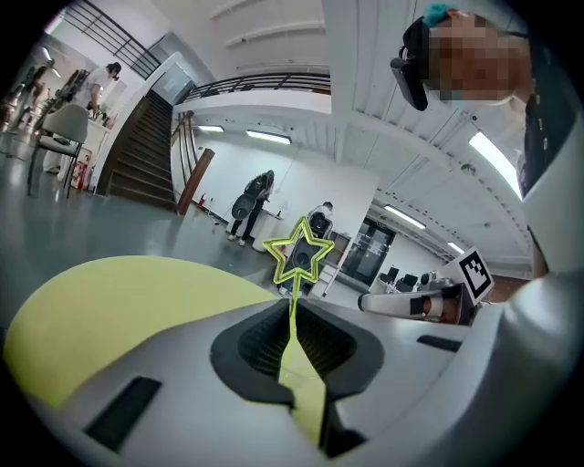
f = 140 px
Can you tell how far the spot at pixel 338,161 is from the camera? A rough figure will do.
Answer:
256 cm.
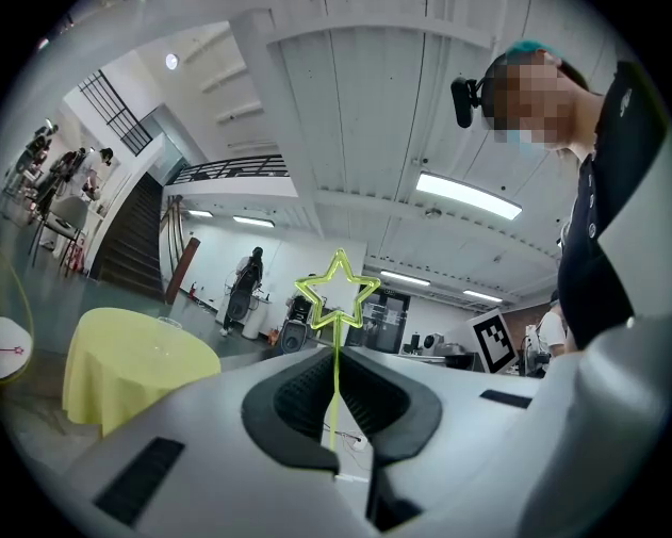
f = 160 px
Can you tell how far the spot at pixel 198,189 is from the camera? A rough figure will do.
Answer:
288 cm.
